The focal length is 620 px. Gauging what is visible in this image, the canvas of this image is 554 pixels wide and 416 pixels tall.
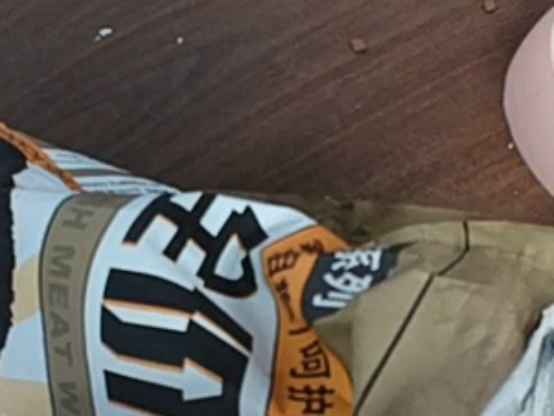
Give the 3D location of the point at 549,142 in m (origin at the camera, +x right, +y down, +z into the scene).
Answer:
(0.141, -0.036, 0.302)

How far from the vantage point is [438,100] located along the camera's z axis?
34.7cm

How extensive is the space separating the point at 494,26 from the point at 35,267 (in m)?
0.313

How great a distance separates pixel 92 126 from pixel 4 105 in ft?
0.242

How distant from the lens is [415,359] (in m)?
0.109

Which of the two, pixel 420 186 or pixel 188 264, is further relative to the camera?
pixel 420 186

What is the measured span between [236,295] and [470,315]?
0.057 meters

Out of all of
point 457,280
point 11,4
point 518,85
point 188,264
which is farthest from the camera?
point 11,4

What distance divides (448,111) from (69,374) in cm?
26.6

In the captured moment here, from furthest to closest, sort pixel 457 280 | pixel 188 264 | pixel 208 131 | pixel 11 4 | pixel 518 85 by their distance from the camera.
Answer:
1. pixel 11 4
2. pixel 208 131
3. pixel 518 85
4. pixel 188 264
5. pixel 457 280

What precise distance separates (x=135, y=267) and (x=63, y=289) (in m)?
0.020

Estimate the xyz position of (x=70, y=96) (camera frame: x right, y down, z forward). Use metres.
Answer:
(-0.132, -0.073, 0.380)

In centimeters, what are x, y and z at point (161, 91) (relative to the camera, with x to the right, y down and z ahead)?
(-7.1, -7.2, 37.2)

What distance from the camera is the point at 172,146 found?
1.170 ft

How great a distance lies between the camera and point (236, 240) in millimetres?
155

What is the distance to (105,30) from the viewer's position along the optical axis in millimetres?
396

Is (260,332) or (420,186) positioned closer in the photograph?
(260,332)

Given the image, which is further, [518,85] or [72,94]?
[72,94]

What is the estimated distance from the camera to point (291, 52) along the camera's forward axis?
1.213ft

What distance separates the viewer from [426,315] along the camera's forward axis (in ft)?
0.381

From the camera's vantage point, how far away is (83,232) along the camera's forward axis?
15.9 centimetres

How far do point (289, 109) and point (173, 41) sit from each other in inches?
3.65

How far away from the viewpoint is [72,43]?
0.396m
